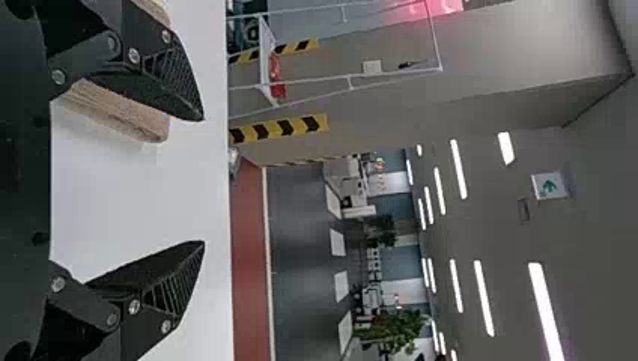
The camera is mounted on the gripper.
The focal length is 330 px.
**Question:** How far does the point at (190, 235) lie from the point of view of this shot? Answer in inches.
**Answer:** 20.0 in

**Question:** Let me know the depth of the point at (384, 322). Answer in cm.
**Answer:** 854.4 cm

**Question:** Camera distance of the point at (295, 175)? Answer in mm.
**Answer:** 4697 mm

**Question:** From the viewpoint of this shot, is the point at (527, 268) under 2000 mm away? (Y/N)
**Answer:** N

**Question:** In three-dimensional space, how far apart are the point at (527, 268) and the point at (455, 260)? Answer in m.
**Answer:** 4.268 m

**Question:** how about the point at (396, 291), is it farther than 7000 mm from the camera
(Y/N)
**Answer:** Y

